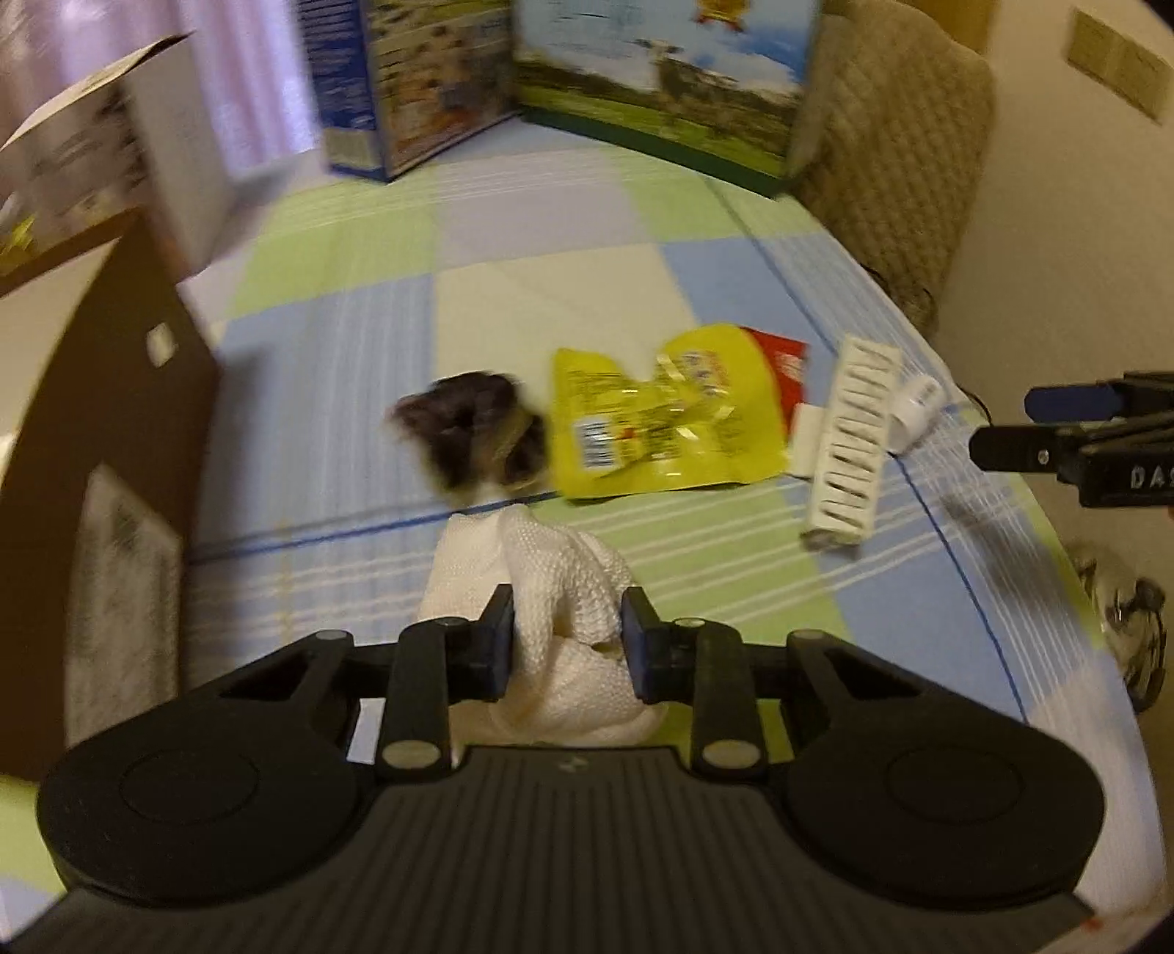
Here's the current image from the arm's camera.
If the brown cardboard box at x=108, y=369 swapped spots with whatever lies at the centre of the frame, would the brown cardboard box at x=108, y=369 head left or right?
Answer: right
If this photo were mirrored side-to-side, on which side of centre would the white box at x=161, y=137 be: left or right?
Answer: right
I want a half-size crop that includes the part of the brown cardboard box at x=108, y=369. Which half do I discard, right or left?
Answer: right
